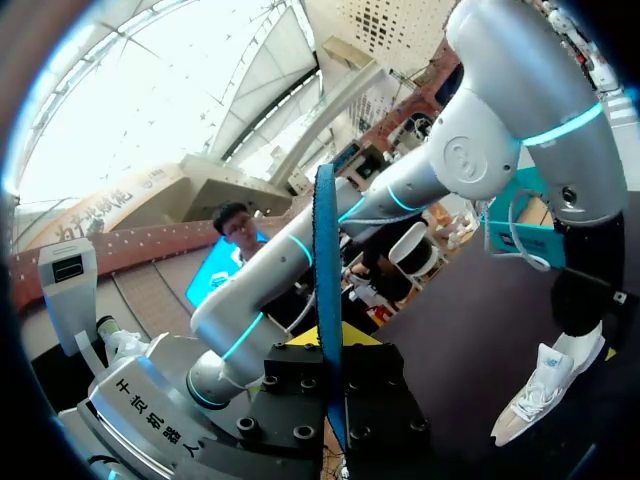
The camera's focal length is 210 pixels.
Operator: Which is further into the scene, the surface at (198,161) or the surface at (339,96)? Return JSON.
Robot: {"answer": "surface at (339,96)"}
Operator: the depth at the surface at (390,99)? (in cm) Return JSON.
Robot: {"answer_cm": 545}
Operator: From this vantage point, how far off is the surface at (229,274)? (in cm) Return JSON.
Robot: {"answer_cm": 150}
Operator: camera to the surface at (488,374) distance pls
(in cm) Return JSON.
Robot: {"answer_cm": 32}
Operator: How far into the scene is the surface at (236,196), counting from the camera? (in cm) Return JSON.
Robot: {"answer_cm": 614}
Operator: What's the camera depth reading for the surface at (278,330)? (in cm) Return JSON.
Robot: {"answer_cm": 34}
